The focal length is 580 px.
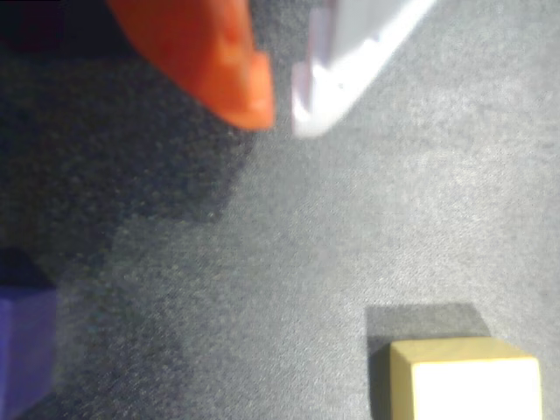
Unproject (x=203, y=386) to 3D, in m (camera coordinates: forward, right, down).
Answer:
(0.117, -0.020, 0.037)

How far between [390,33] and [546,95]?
35mm

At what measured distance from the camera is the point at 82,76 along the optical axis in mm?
112

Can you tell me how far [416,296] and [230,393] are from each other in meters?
0.04

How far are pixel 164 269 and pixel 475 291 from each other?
0.212 ft

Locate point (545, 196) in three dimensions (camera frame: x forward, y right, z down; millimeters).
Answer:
(117, 51, -2)

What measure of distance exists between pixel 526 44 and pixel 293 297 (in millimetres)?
70

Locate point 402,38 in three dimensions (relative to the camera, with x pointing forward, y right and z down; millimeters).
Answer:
(112, 20, -33)

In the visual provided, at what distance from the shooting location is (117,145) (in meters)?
0.11

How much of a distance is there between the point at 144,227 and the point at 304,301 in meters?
0.04

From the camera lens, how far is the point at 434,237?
0.386ft

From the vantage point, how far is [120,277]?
11.5 centimetres

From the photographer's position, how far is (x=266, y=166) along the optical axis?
11.5 cm

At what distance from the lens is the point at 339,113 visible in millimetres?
114

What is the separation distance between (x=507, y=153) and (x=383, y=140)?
1.01 inches

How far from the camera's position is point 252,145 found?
11.4 cm

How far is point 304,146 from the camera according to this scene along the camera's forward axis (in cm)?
11.5

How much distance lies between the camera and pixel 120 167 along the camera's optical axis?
0.11 m
